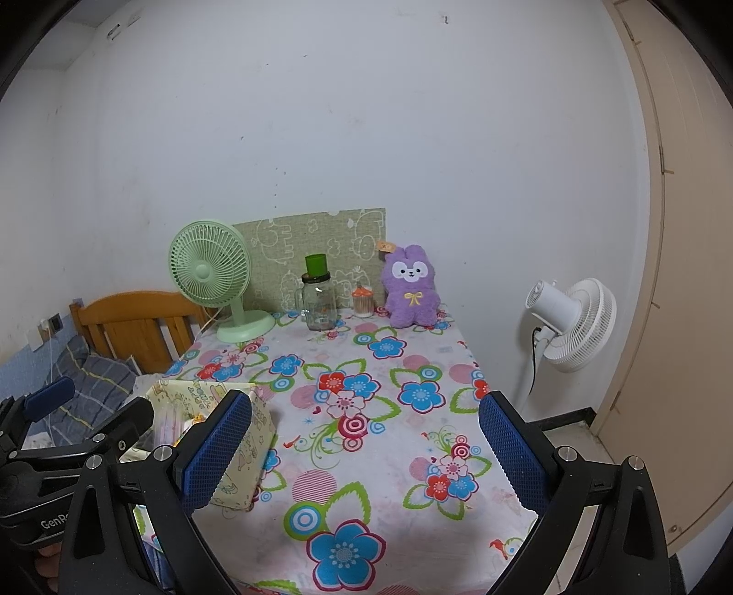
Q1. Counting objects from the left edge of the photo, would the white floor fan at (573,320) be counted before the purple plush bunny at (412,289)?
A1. no

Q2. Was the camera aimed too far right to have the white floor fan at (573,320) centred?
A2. no

